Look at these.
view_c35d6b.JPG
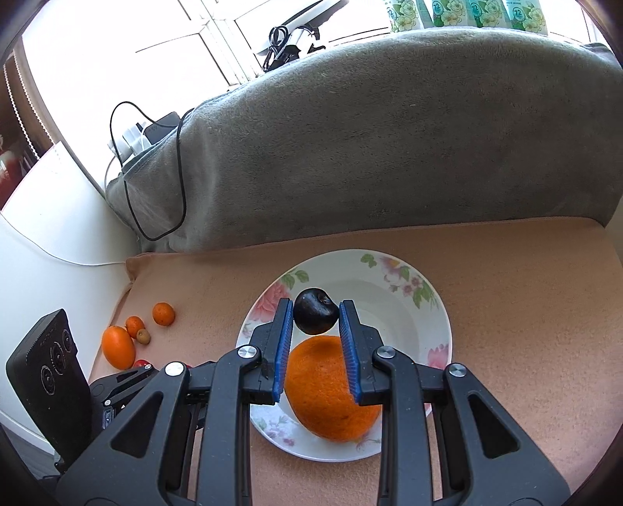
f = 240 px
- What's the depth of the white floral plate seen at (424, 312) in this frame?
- around 15.8cm
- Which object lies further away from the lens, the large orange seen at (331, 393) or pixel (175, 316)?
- pixel (175, 316)
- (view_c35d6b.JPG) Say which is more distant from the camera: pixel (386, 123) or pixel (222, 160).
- pixel (222, 160)
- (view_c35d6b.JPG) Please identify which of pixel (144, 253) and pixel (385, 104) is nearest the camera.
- pixel (385, 104)
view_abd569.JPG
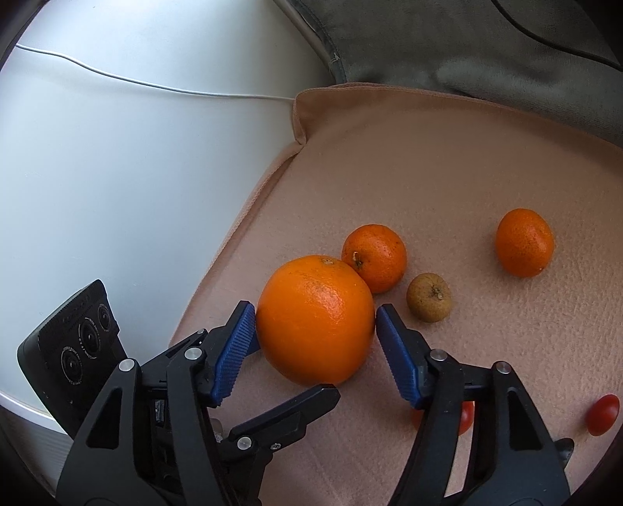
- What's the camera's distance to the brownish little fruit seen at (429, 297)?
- around 10.7cm
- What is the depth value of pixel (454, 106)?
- around 15.5cm
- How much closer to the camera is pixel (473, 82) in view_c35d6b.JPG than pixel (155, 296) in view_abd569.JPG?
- 10.5cm
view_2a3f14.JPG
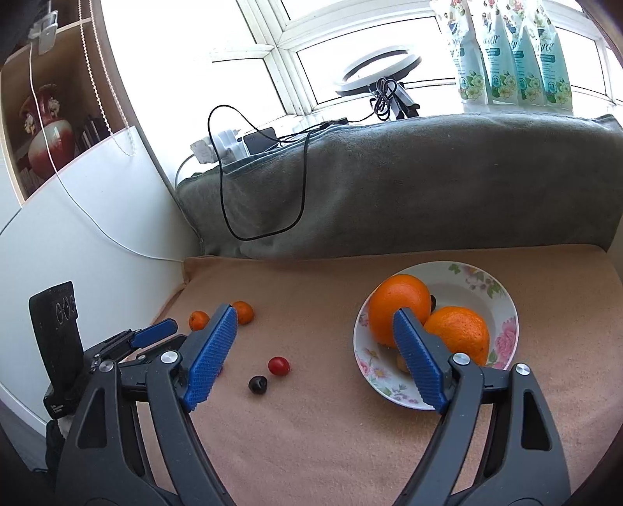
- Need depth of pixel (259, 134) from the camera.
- around 38.8cm
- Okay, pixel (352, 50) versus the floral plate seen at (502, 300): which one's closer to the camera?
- the floral plate seen at (502, 300)
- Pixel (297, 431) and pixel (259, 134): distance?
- around 44.2cm
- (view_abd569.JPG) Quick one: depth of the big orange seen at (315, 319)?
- around 10.0cm
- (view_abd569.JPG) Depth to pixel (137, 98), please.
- around 13.0cm
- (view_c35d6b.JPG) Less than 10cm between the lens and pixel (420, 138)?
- no
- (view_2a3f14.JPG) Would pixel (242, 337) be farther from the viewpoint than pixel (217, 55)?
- no
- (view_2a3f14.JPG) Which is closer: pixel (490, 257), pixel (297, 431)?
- pixel (297, 431)
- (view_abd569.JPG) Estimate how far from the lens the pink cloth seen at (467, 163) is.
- around 13.9cm
